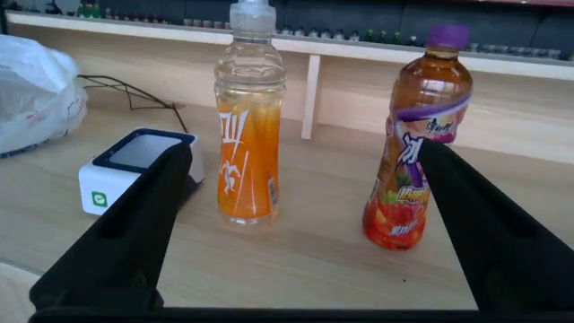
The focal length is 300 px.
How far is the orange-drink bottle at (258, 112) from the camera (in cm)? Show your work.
True span ≈ 5.9 cm
Edge pixels: (218, 112), (281, 112)
Span in pixels = 281 - 218 = 63 px
Depth = focal length · true span / span in pixels = 300 · 5.9 / 63 = 28.1 cm
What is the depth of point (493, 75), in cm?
50.4
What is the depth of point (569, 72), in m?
0.400
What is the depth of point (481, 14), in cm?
161.7
